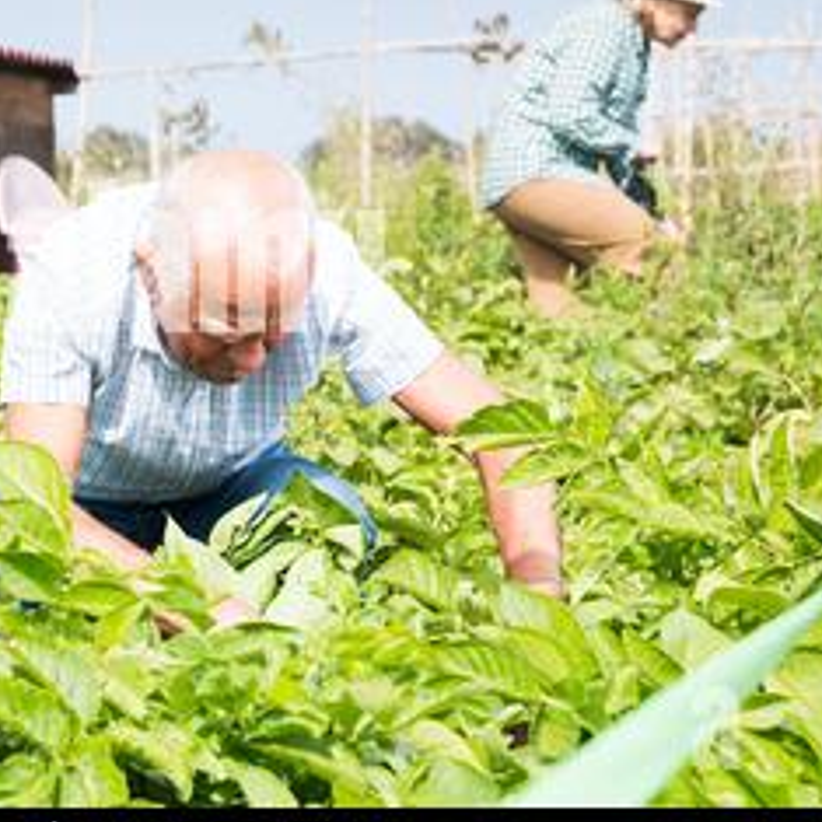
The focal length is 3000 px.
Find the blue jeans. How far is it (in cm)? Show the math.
Location: (229, 498)
Opposite edges: (89, 512), (358, 491)
Size in pixels = √((358 - 89)² + (512 - 491)²) = 270 px
Actual size ≈ 38.2 cm
Distance from the camera = focal length × actual size / size in pixels = 3000 × 38.2 / 270 = 424.4 cm
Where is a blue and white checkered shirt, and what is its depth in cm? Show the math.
Location: (152, 386)
Opposite edges: (5, 355), (435, 358)
Size in pixels = √((435 - 5)² + (358 - 355)²) = 430 px
Actual size ≈ 57.7 cm
Distance from the camera = focal length × actual size / size in pixels = 3000 × 57.7 / 430 = 402.6 cm
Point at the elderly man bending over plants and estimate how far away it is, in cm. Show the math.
Location: (225, 362)
Opposite edges: (15, 299), (547, 487)
Size in pixels = √((547 - 15)² + (487 - 299)²) = 564 px
Actual size ≈ 75.0 cm
Distance from the camera = focal length × actual size / size in pixels = 3000 × 75.0 / 564 = 398.9 cm
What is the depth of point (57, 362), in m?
3.927
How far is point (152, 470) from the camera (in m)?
4.161
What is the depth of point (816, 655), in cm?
298.8
